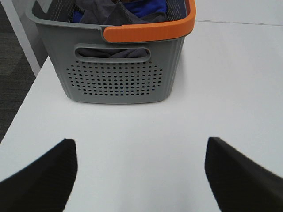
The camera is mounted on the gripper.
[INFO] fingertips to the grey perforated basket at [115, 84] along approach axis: 29 cm.
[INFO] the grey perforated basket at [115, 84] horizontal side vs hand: Left.
